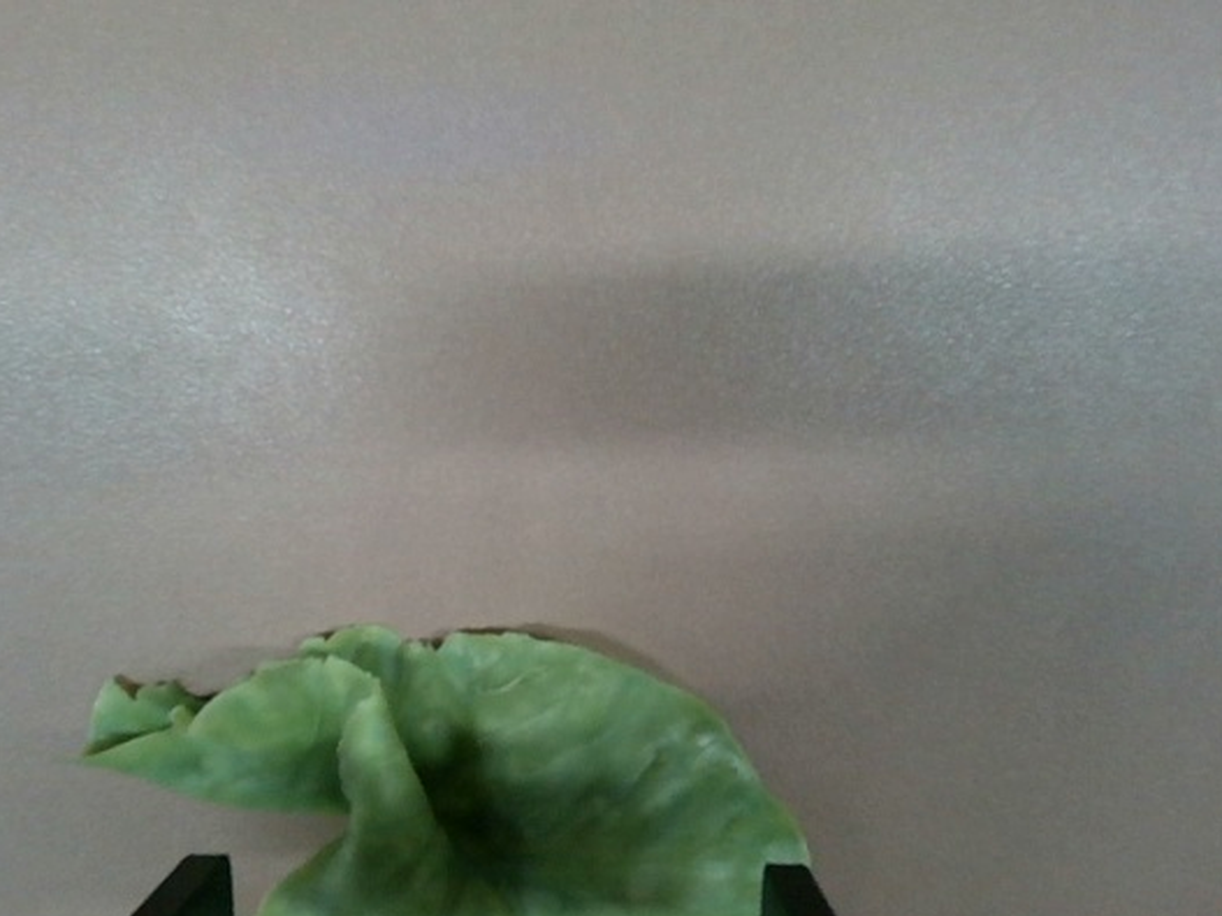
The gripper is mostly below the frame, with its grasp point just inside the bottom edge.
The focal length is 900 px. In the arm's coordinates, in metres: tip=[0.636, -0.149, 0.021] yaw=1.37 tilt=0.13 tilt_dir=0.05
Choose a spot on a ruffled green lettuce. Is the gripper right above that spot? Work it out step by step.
Ruffled green lettuce: pixel (539, 880)
Going straight down, the gripper lands at: (500, 860)
Error right in the image ≈ 0.008 m
Error up in the image ≈ -0.004 m
Image right, in the arm's axes = (cos(yaw), sin(yaw)) = (cos(1.37), sin(1.37)) = (0.199, 0.980)
Image up, in the arm's axes = (-sin(yaw), cos(yaw)) = (-0.980, 0.199)
Move = error right × image right + error up × image up = 0.008 × (0.199, 0.980) + (-0.004) × (-0.980, 0.199) = (0.006, 0.007) m
Goal = tip + move = (0.636, -0.149) + (0.006, 0.007) = (0.642, -0.142) m
Length of the move = √(0.006² + 0.007²) = 0.009 m
Lined up (within 0.02 m)? 0.009 < 0.02, so yes
